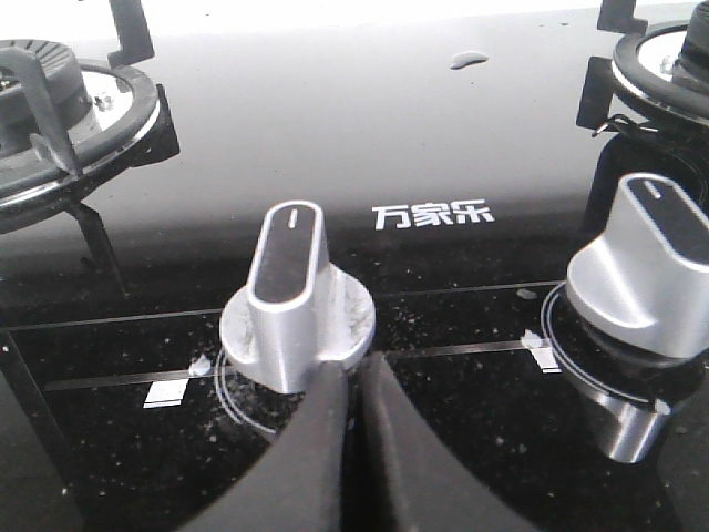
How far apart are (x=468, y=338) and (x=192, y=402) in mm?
84

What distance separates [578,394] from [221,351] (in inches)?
4.15

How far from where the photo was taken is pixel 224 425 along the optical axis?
0.150 metres

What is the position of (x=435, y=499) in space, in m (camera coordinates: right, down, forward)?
(0.009, 0.028, 0.061)

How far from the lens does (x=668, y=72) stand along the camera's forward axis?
0.304 meters

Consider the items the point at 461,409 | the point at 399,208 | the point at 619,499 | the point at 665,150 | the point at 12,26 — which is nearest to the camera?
the point at 619,499

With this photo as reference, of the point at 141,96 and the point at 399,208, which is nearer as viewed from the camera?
the point at 399,208

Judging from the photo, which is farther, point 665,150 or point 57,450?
point 665,150

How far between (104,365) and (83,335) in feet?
0.058

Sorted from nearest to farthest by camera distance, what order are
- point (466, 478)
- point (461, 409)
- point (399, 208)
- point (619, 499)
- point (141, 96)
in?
point (466, 478), point (619, 499), point (461, 409), point (399, 208), point (141, 96)

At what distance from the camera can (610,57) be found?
352 millimetres

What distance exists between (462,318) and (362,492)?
10.0 cm

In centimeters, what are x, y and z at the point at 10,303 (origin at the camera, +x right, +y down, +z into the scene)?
(-12.2, 2.1, 19.5)

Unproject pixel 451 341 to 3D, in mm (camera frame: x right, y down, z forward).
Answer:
(30, 30, 169)

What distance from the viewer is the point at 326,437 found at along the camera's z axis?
0.077 metres

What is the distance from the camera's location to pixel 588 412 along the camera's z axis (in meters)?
0.147

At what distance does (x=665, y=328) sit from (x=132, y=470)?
140 mm

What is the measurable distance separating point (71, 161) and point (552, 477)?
0.742 ft

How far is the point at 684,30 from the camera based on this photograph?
354mm

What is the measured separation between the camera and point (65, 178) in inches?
9.82

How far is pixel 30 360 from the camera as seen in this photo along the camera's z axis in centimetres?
17.2

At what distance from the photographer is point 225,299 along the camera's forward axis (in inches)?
7.48

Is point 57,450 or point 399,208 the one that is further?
point 399,208
